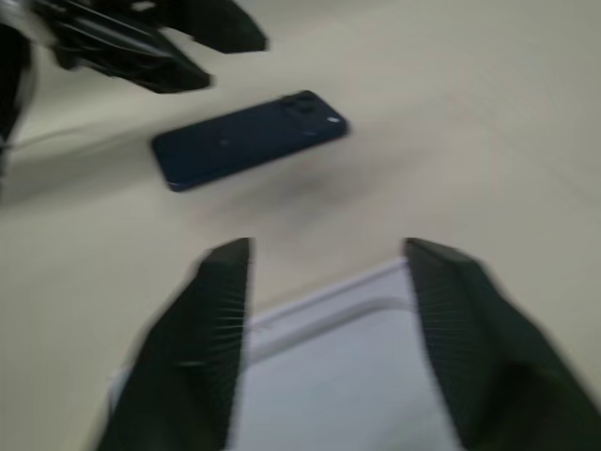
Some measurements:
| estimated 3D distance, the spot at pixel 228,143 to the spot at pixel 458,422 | 26.0 centimetres |
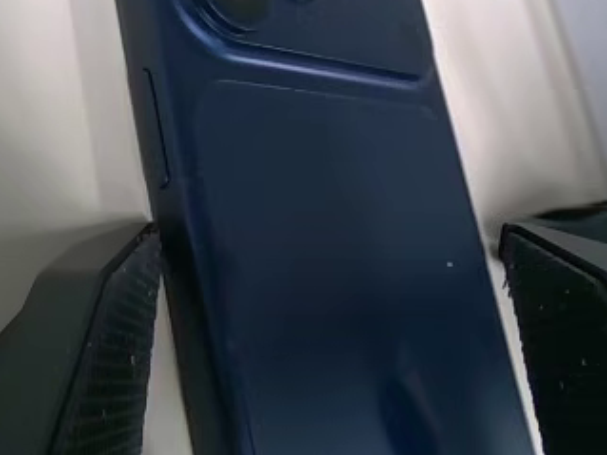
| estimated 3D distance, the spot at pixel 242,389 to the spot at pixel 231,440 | 0.7 centimetres |
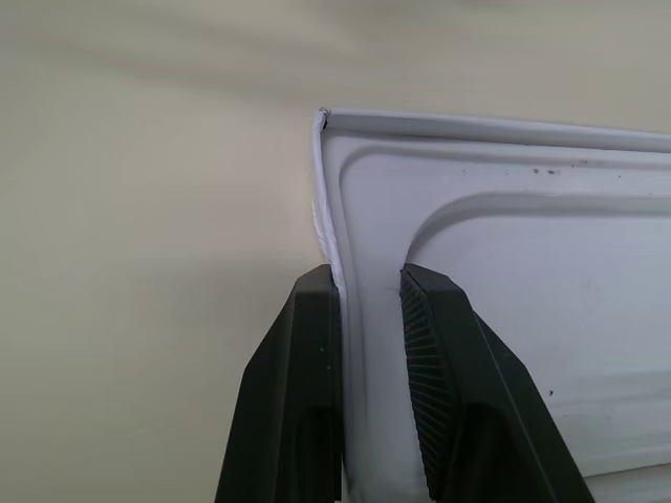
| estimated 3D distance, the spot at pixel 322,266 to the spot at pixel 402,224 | 2.7 centimetres |
